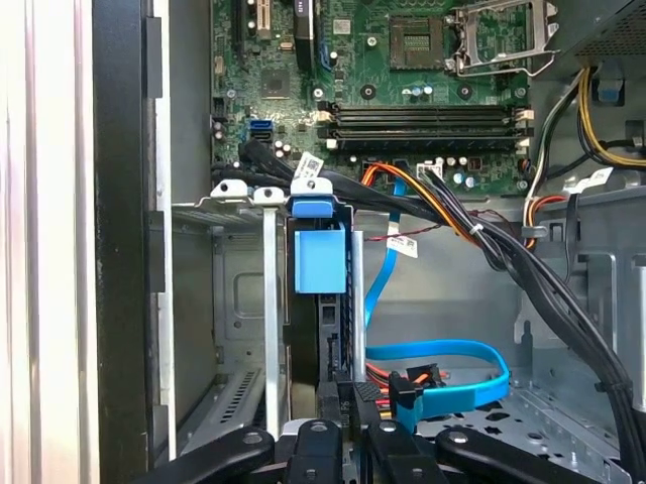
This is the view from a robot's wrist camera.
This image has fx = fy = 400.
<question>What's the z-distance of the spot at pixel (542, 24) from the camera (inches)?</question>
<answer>Estimated at 11 inches.</answer>
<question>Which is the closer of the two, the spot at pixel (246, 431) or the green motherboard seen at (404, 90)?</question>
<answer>The nearer one is the spot at pixel (246, 431).</answer>
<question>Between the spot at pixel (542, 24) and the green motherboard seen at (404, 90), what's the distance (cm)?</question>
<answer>The distance is about 11 centimeters.</answer>
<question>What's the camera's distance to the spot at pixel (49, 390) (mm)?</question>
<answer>Approximately 323 millimeters.</answer>
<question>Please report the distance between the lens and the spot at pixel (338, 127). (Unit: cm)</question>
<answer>I'd estimate 30 centimeters.</answer>
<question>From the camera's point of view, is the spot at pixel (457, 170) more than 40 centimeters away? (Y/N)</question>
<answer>N.</answer>
